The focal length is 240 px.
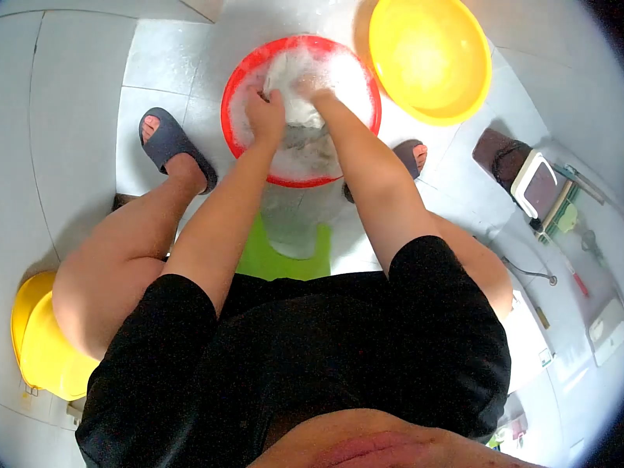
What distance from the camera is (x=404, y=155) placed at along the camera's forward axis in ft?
2.258

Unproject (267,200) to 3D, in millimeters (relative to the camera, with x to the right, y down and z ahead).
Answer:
(-143, -109, 764)

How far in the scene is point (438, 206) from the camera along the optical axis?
0.806 m

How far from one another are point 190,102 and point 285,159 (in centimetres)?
29.4

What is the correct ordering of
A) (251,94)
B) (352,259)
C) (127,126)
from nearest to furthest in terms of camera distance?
(251,94), (127,126), (352,259)

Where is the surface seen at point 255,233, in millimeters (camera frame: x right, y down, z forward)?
(-162, -2, 673)

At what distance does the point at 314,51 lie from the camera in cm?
38.7

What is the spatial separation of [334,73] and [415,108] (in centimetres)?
23.0

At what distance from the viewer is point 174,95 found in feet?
1.507

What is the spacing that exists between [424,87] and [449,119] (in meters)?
0.115

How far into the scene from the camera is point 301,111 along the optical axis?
0.480 meters

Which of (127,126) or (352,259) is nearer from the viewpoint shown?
(127,126)

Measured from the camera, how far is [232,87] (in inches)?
16.19

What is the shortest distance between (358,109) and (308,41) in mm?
193

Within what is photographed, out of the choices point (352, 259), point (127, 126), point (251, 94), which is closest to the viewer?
point (251, 94)

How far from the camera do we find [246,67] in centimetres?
38.5

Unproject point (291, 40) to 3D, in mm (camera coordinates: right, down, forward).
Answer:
(-30, -385, 364)

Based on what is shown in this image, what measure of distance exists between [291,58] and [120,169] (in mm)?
584

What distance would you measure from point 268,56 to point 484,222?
1.143 m

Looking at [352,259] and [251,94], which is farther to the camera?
[352,259]

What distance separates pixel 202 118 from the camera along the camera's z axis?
20.40 inches

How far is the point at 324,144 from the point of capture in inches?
21.75
